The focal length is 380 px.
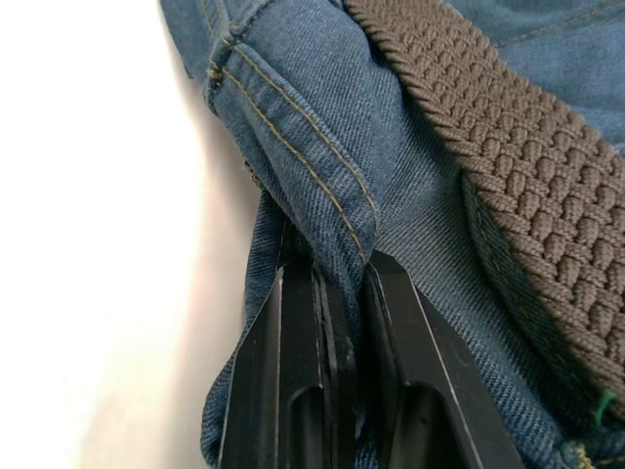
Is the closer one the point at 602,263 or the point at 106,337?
the point at 602,263

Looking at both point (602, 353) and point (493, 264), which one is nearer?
point (602, 353)

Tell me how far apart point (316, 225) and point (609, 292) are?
0.180 feet

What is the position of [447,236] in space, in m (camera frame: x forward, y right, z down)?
(0.098, 0.035, 0.002)

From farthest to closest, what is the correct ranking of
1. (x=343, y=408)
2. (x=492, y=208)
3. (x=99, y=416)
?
(x=99, y=416) > (x=492, y=208) > (x=343, y=408)

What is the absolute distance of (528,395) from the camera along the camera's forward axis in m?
0.076

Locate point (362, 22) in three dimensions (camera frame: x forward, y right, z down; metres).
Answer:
(0.108, 0.015, -0.059)

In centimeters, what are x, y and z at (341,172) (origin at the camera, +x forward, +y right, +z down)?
(7.6, 0.6, -1.2)

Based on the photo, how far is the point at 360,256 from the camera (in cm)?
7.5

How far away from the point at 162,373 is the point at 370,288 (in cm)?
7.9

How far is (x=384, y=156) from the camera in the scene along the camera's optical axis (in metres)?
0.091

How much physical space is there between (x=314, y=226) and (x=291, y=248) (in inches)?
0.88

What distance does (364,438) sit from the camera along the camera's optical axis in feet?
0.236

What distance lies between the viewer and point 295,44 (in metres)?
0.087

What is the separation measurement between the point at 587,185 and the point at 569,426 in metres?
0.049

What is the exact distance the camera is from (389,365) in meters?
0.062

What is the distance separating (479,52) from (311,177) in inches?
2.75

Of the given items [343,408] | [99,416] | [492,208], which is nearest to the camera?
[343,408]

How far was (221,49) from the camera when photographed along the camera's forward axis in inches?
3.62

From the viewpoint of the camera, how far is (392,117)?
9.8 centimetres

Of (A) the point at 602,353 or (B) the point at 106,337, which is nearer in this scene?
(A) the point at 602,353

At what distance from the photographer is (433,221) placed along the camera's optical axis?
101 millimetres

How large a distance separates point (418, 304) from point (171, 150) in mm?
127
